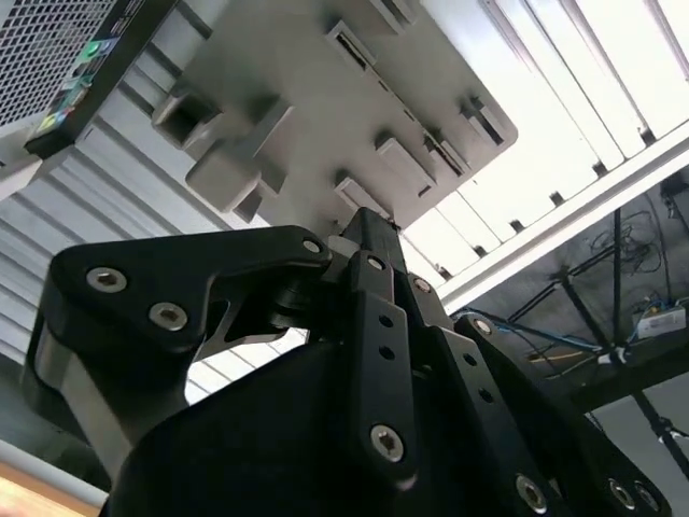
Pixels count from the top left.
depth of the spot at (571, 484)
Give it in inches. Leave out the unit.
3.4
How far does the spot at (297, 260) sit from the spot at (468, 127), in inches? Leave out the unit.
10.5
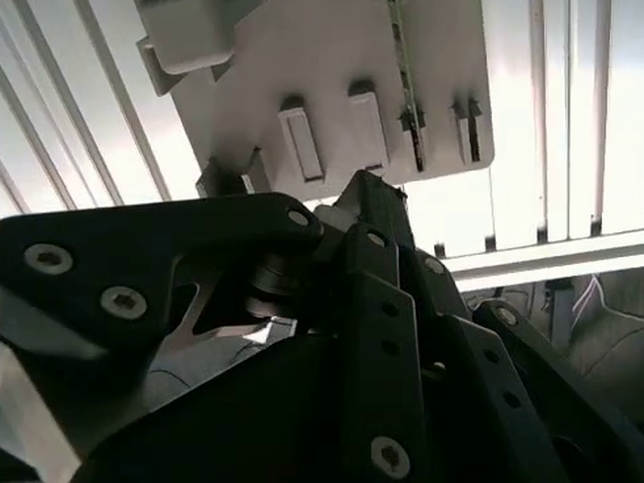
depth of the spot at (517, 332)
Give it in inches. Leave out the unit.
4.6
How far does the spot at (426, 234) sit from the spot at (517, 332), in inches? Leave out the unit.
11.5
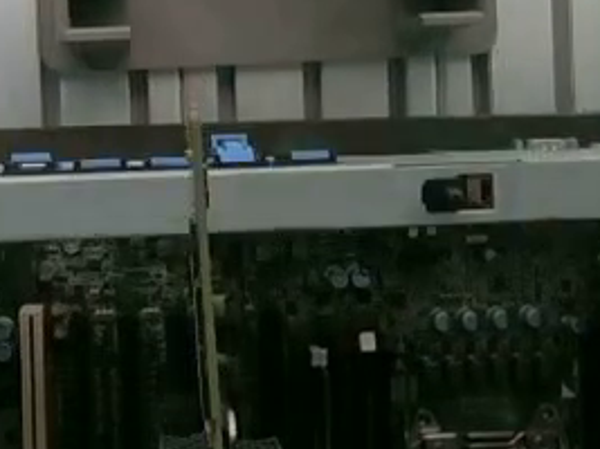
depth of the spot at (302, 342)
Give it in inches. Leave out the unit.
15.7
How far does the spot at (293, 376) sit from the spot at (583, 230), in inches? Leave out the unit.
5.7
